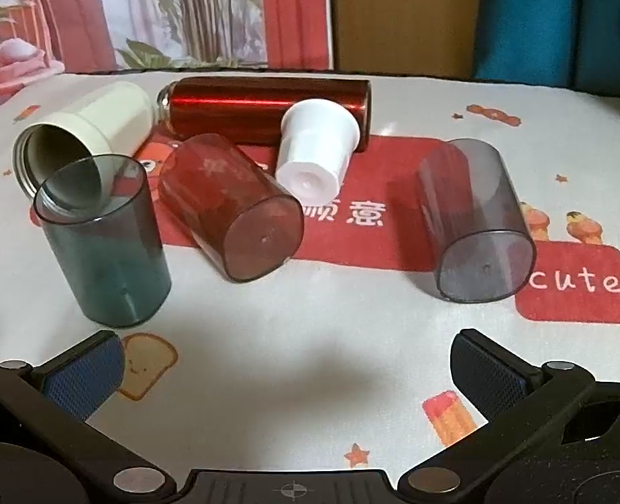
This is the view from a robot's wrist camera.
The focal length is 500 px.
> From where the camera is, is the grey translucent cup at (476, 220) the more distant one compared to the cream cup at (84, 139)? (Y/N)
N
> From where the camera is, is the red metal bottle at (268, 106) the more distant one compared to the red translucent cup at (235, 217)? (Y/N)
Y
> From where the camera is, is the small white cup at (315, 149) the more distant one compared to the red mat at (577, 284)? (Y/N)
Y
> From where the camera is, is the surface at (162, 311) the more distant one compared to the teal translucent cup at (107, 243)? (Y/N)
Y
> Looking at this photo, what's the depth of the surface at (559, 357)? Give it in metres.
0.260 m, roughly.
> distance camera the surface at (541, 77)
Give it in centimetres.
Looks like 53.7 cm.
